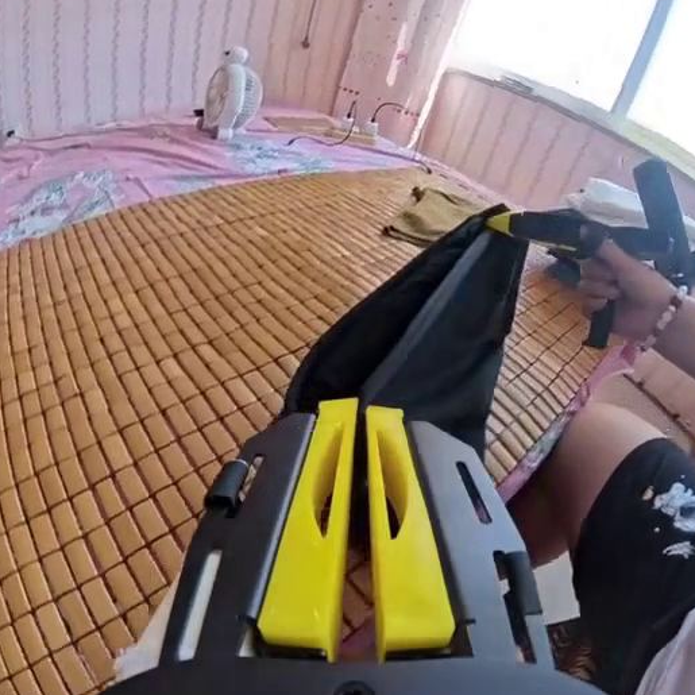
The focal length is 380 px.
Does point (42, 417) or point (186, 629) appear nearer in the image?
point (186, 629)

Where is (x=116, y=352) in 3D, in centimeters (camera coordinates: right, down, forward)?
(-27.7, -0.1, 41.3)

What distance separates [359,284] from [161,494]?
41.7cm

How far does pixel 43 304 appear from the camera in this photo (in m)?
0.454

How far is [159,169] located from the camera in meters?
0.870

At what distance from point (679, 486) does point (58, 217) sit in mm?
1105

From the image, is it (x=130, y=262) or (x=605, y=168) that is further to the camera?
(x=605, y=168)

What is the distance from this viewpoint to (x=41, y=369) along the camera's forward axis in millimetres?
373

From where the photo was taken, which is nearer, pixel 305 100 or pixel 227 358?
pixel 227 358

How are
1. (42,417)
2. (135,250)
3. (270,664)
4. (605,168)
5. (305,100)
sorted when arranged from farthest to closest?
(305,100)
(605,168)
(135,250)
(42,417)
(270,664)

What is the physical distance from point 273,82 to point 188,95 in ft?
1.548

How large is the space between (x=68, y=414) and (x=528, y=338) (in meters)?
0.642

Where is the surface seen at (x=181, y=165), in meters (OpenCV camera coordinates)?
(-0.434, -0.487, 0.902)

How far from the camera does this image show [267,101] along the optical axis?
68.73 inches

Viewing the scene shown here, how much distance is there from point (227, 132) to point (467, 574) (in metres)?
1.348

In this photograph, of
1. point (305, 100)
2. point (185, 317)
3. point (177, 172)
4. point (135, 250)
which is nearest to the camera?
point (185, 317)

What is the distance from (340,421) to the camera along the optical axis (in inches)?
4.43

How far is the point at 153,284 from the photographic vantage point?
521mm

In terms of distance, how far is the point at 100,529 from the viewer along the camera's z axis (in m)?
0.263

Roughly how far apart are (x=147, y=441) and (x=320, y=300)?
0.305m

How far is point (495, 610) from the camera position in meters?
0.055

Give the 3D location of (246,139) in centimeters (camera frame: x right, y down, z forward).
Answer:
(-33.3, -68.7, 114.6)

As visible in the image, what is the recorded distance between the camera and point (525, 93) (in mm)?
1384
